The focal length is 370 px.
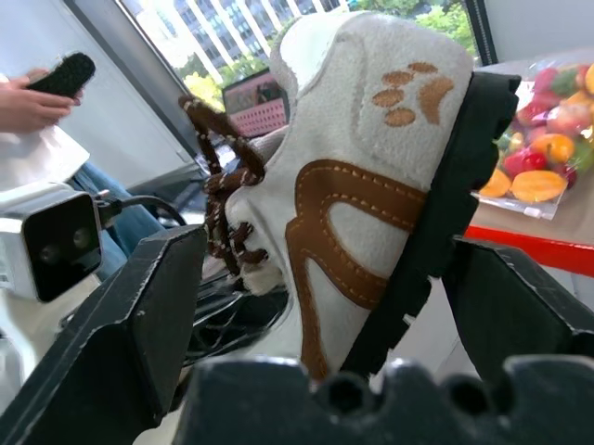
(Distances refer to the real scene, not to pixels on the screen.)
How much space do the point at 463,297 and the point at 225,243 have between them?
7.3 centimetres

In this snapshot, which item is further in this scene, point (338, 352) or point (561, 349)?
point (338, 352)

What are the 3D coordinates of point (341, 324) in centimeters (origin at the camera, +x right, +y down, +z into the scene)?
(1.3, 2.6, 9.6)

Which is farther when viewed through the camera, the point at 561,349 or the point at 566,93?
the point at 566,93

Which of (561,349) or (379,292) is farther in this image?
(379,292)

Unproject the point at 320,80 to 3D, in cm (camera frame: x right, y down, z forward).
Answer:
(0.7, -3.8, 9.6)

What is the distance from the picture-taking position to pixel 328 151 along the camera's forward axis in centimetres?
9.4

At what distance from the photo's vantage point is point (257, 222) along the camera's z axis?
10.8cm

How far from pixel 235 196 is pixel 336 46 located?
2.02 inches

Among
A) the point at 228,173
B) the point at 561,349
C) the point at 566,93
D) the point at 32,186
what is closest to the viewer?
the point at 561,349

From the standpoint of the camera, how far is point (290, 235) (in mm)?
100

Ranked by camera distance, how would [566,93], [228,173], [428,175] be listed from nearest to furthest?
[428,175] → [228,173] → [566,93]

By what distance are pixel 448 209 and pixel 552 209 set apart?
27.6 cm

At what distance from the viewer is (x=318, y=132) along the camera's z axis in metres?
0.095

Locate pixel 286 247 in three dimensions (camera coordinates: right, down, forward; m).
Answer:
(-0.002, 0.007, 0.102)

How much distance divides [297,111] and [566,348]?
78 mm

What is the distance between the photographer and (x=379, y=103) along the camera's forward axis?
89mm

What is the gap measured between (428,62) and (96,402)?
0.099 meters

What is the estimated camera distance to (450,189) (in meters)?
0.088

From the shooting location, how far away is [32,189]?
171 mm

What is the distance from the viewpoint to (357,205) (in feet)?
0.298

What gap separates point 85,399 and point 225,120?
0.079m

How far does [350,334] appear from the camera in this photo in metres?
0.097
